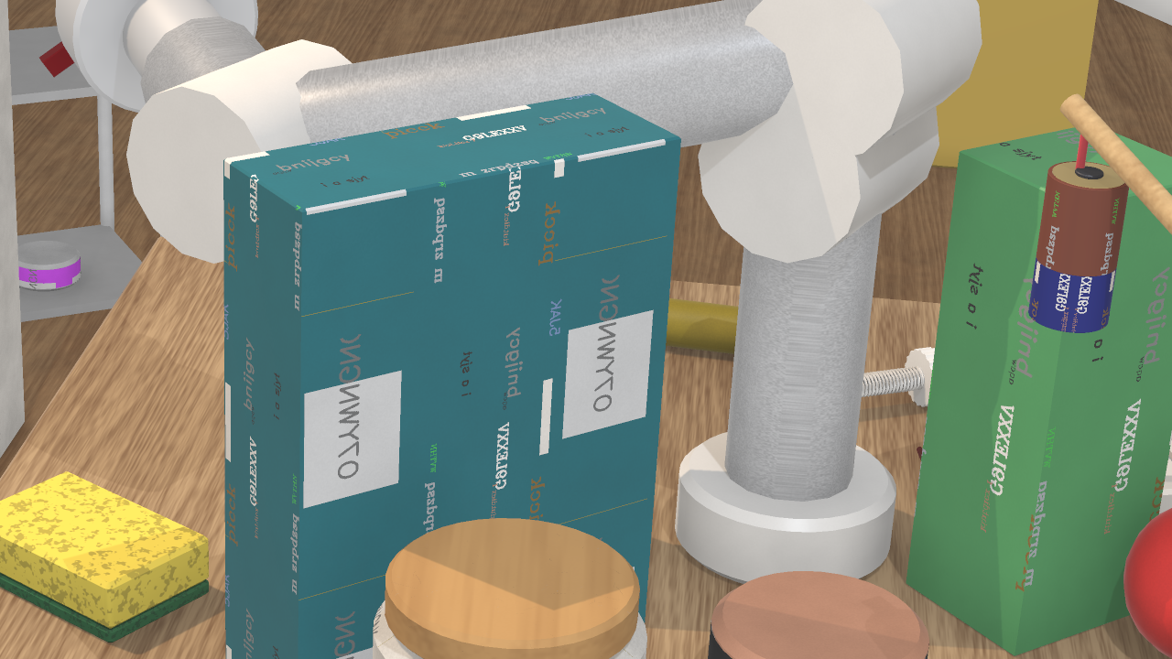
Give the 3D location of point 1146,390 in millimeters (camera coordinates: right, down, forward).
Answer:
(226, 25, 1008)

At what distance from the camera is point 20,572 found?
3.337 feet

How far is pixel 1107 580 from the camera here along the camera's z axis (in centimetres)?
104.1

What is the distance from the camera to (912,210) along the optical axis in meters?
3.48

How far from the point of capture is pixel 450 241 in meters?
0.84

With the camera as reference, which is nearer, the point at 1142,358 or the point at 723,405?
the point at 1142,358

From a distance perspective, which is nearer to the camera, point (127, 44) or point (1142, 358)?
point (1142, 358)

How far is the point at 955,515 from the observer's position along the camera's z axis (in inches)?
40.85

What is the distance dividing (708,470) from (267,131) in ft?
0.82

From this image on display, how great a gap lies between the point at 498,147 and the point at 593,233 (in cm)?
4.6

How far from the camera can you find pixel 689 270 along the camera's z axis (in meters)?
3.24

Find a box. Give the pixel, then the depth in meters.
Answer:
[1040, 412], 0.983 meters

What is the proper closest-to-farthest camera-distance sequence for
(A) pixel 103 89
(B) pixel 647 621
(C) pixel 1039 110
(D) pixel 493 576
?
1. (D) pixel 493 576
2. (B) pixel 647 621
3. (A) pixel 103 89
4. (C) pixel 1039 110

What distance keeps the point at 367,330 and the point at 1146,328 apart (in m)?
0.34

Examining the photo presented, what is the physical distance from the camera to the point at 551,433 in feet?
2.95

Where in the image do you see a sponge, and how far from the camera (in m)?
[98, 556], 1.004 m

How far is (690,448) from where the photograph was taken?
1.18 m

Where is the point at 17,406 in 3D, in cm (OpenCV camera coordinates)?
(-61.3, 8.4, 270.2)

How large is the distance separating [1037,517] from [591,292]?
23.0cm
